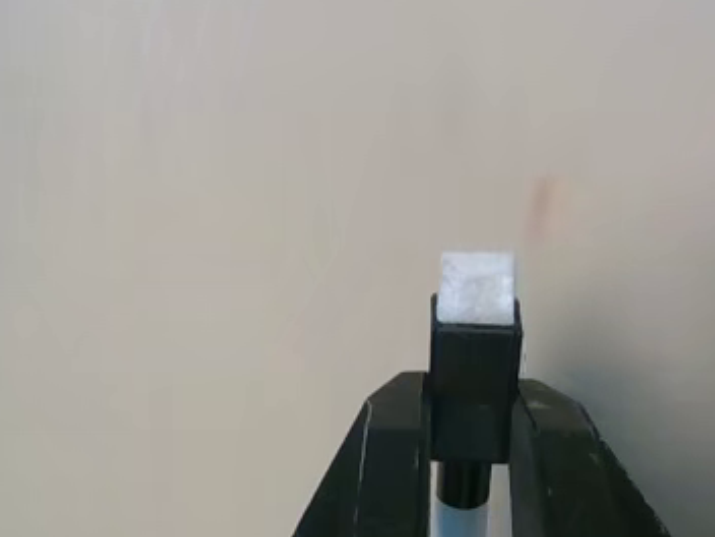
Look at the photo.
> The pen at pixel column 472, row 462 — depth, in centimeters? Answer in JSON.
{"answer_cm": 12.4}
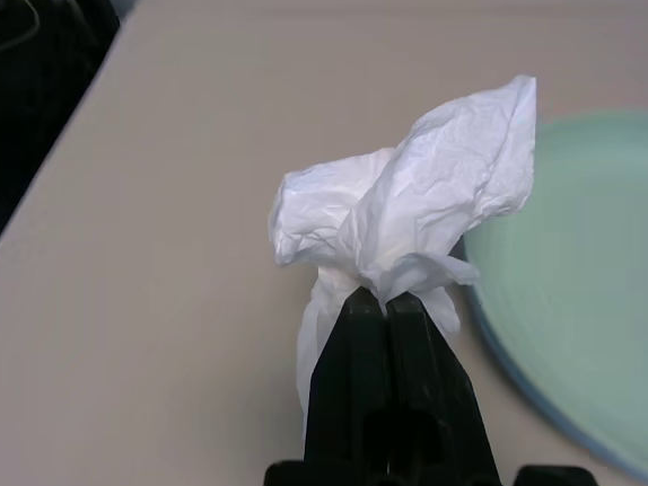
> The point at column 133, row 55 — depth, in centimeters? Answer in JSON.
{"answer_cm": 35.5}
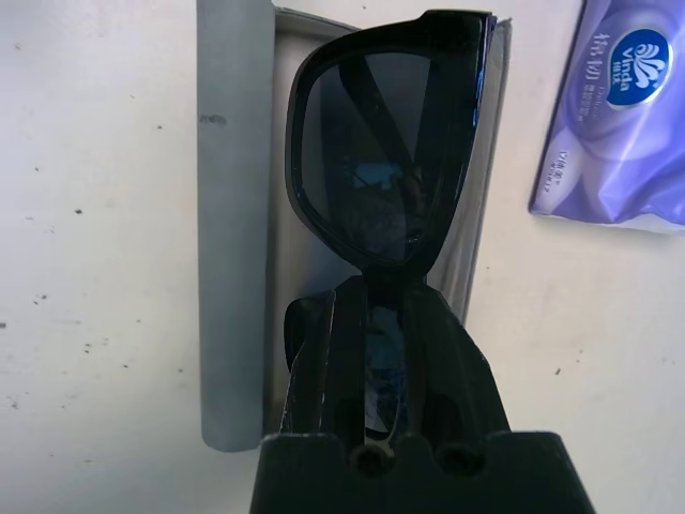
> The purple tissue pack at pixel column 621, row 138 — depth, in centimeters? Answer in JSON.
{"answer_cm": 15.9}
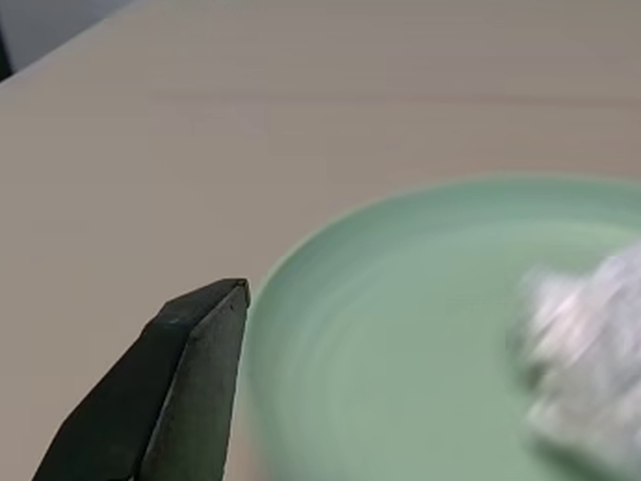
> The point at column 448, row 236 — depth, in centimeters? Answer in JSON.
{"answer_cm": 25.4}
